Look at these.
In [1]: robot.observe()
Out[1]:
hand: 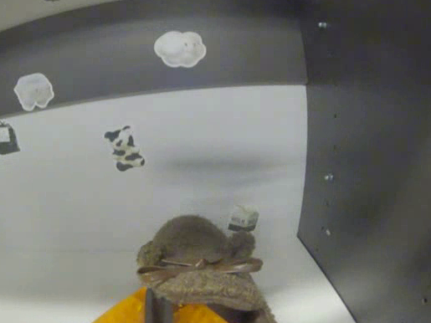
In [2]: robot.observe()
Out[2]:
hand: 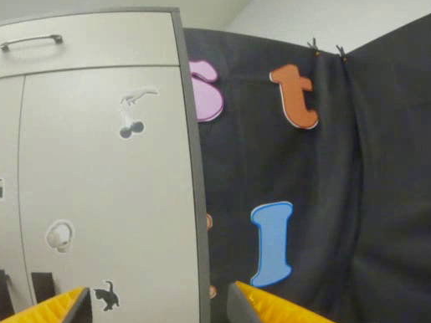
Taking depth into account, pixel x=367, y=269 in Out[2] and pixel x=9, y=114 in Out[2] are 1070 millimetres apart.
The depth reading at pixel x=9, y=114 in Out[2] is 308 millimetres.
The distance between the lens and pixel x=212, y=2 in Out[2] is 1844 millimetres.
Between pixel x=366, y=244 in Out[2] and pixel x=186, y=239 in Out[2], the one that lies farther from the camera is pixel x=366, y=244 in Out[2].
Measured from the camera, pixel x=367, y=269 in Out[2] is 748 millimetres away.
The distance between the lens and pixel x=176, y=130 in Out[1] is 262 millimetres.
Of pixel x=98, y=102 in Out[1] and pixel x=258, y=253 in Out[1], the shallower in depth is pixel x=98, y=102 in Out[1].
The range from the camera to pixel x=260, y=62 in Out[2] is 894 millimetres.
